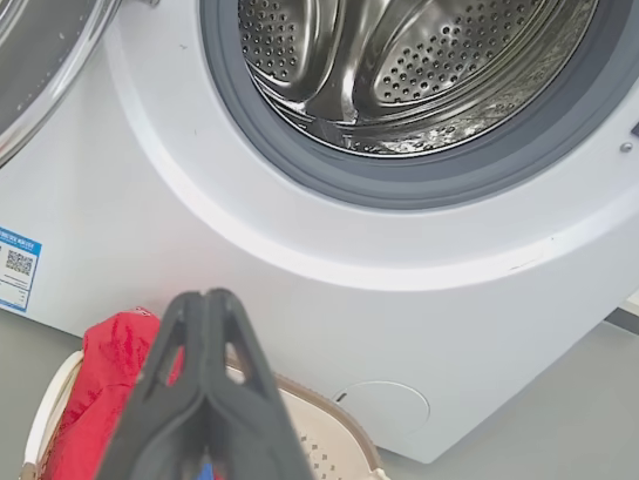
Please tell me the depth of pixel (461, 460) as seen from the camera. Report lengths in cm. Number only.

81.9

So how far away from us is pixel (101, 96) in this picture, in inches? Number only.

18.4

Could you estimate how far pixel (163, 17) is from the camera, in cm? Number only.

45.2

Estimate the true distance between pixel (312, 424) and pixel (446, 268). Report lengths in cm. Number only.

20.1

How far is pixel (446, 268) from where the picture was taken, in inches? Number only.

22.8

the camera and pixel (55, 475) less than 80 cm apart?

Yes.

